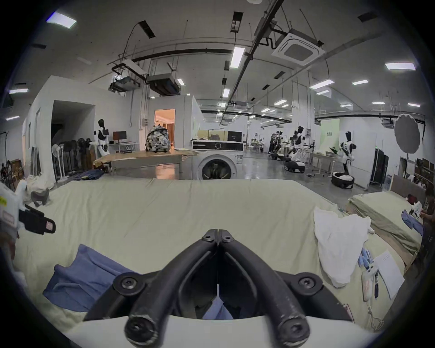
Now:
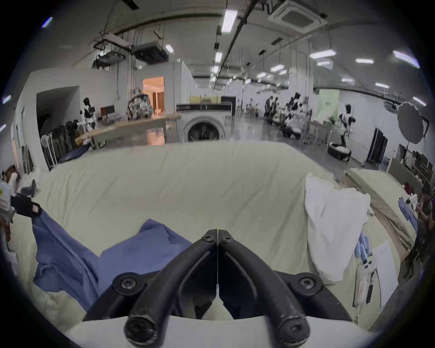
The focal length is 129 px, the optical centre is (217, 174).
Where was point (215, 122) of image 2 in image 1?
[227, 160]
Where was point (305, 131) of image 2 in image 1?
[309, 163]
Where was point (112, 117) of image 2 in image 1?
[124, 143]
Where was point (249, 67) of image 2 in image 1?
[254, 102]
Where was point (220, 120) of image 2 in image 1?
[233, 159]
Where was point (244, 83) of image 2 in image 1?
[249, 118]
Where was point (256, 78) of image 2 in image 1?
[260, 113]
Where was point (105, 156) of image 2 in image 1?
[126, 183]
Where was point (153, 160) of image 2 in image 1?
[178, 195]
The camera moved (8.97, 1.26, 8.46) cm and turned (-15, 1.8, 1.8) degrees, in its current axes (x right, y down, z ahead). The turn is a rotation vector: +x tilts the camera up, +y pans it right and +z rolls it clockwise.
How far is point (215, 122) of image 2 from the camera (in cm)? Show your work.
Same point in image 1: (227, 160)
Lens distortion: small
With the camera's turn undone = (227, 160) rotated by (15, -1.8, -1.8) degrees = (222, 124)
Shift in x = 222 − 215 = 7 px, too small to triangulate
Estimated depth ≈ 128.9 cm
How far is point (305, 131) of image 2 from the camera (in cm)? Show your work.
Same point in image 1: (309, 163)
Lens distortion: too large to triangulate
Estimated depth ≈ 470.8 cm
